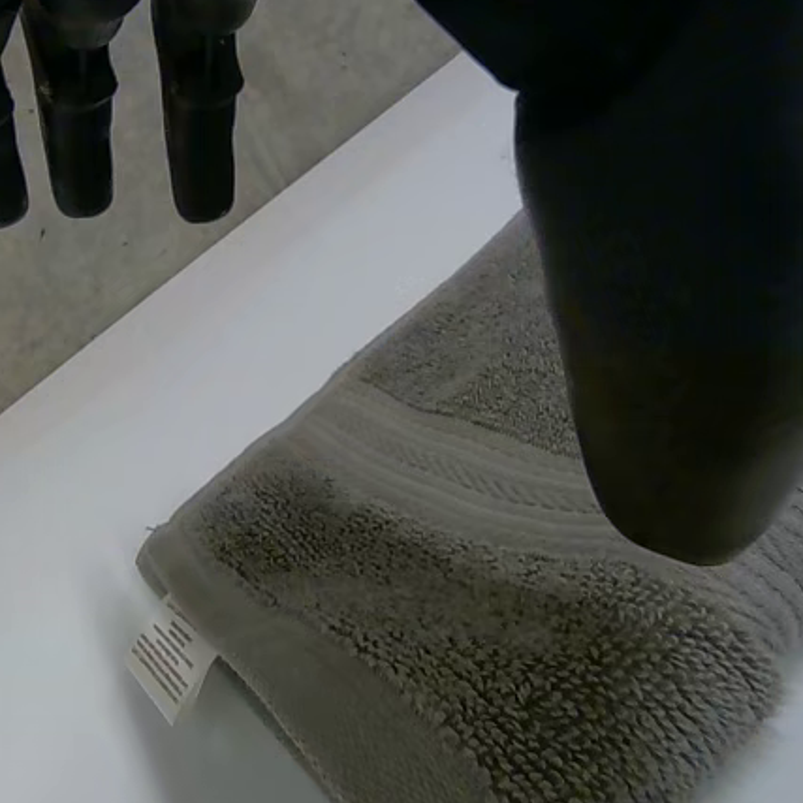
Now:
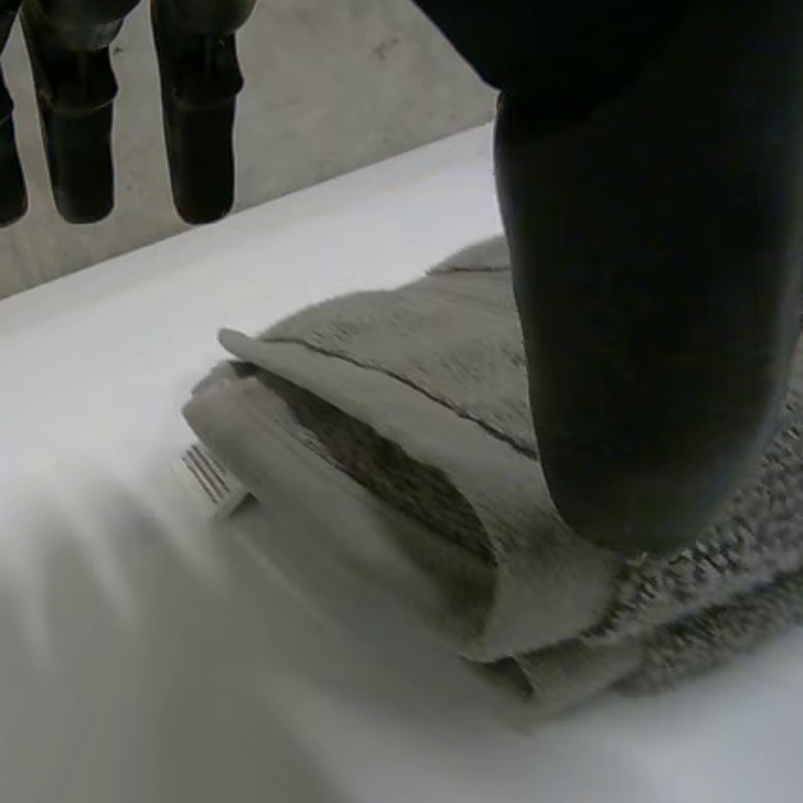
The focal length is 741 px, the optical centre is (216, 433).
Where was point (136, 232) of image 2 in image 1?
[358, 111]
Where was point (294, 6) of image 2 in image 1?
out of view
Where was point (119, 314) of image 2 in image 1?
[416, 174]
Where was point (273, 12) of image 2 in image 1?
out of view
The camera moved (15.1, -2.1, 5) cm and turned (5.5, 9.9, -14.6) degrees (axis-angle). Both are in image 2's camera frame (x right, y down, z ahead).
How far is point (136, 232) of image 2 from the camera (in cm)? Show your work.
In image 1: (358, 111)
Lens distortion: small
Corrected for the turn = (358, 111) rotated by (-5.5, -9.9, 14.6) degrees = (290, 226)
Shift in x = 290 - 136 = 154 px
Pixels from centre = 290 - 216 = 74 px
Depth = (focal length * move right - pixels from centre * move ahead) / shift = (741 * 15.1 - 74 * 5) / 154 = (11189.1 - 370) / 154 = 10819.1 / 154 = 70.3 cm
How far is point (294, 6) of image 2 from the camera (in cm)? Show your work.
In image 1: out of view, so can't triangulate
Depth by eye: about 70.0 cm
